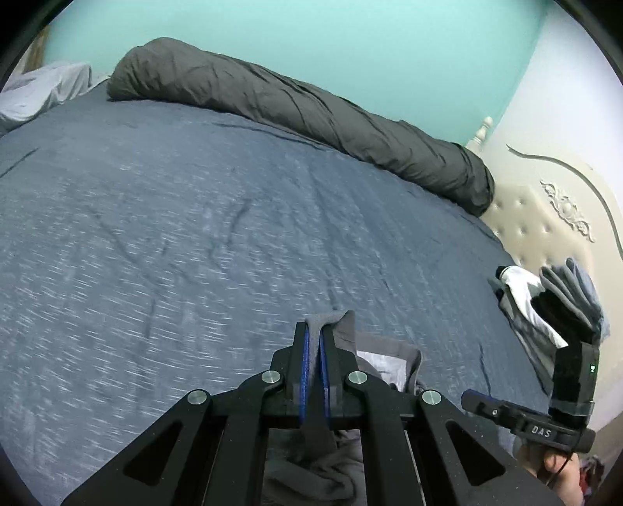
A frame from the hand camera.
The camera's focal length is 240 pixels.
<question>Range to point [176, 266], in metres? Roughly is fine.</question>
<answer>0.21</answer>
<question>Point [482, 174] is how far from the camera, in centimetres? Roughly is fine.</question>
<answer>87</answer>
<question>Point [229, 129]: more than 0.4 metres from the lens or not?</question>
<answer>Yes.</answer>
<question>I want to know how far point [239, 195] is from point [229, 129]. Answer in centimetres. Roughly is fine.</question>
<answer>34</answer>
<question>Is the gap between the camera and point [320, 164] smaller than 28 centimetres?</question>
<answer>No.</answer>
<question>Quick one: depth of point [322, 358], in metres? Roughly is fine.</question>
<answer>0.10</answer>
